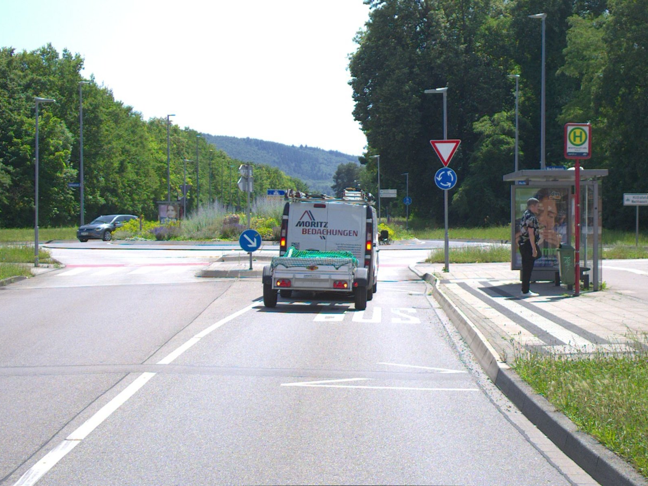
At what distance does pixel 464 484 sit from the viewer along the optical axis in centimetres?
810

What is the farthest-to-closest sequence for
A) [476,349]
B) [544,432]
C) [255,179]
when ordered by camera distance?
[255,179] → [476,349] → [544,432]

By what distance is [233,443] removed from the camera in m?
9.51

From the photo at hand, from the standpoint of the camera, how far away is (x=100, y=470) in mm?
8451

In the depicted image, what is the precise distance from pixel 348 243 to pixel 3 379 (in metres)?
13.4

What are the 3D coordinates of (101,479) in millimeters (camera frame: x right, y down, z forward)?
(-1300, 1372, 8122)

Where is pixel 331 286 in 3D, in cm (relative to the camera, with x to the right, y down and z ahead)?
(13, 73, 2329)

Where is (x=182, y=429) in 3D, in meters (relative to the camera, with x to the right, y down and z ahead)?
(-1.03, 1.35, 10.13)

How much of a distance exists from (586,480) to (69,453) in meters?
3.30

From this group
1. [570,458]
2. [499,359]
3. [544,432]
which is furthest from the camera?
[499,359]

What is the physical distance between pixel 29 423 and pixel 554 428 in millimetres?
3900

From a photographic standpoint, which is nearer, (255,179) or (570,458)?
(570,458)

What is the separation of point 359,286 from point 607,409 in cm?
1340

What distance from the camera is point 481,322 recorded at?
1995 centimetres

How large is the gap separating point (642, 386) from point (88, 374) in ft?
17.8

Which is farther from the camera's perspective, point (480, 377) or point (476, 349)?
point (476, 349)

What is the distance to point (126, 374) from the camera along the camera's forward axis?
539 inches

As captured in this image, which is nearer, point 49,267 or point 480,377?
point 480,377

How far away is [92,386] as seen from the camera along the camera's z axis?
12756 mm

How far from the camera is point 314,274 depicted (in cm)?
2311

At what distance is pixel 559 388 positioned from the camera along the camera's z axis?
11.4 metres

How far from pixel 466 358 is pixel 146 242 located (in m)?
43.9

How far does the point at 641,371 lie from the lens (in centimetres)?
1232
